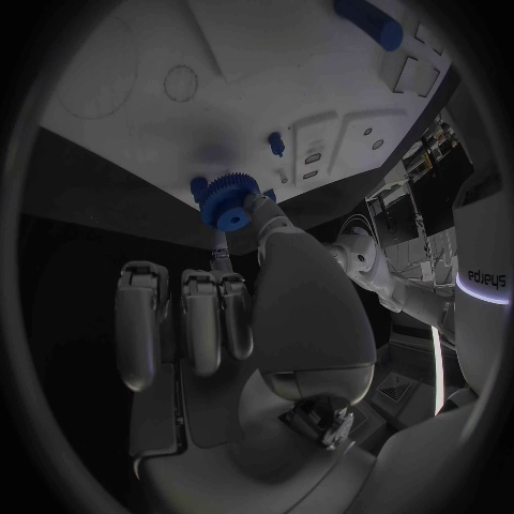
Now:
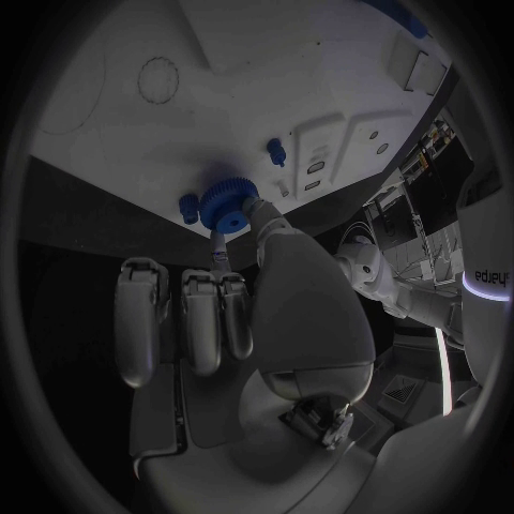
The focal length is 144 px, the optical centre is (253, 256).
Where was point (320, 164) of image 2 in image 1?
[317, 156]
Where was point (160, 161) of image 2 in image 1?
[176, 147]
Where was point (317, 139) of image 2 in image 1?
[313, 134]
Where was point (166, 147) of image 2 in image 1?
[183, 136]
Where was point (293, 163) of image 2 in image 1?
[292, 154]
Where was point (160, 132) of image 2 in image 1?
[179, 123]
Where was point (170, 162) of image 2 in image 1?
[185, 148]
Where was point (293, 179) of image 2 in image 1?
[292, 168]
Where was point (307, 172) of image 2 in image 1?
[305, 163]
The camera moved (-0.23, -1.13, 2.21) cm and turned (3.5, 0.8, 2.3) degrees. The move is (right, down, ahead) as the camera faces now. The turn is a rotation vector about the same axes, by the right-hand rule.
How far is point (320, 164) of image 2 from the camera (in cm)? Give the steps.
Same point in image 1: (317, 156)
Lens distortion: too large to triangulate
Depth ≈ 15.1 cm
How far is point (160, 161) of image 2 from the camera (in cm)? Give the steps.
Same point in image 1: (176, 147)
Lens distortion: too large to triangulate
Depth ≈ 8.9 cm
